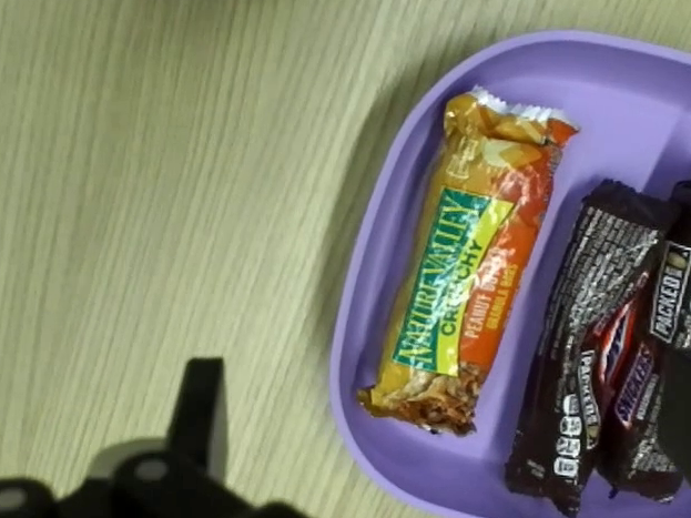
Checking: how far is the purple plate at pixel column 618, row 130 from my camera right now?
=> 31 centimeters.
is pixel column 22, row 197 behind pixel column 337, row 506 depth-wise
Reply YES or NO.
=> NO.
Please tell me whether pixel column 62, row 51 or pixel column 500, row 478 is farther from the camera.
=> Pixel column 500, row 478.
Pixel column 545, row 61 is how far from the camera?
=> 29 centimeters.
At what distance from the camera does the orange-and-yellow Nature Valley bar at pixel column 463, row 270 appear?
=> 29 centimeters.
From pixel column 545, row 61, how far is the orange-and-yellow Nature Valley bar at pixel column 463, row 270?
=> 8 centimeters.
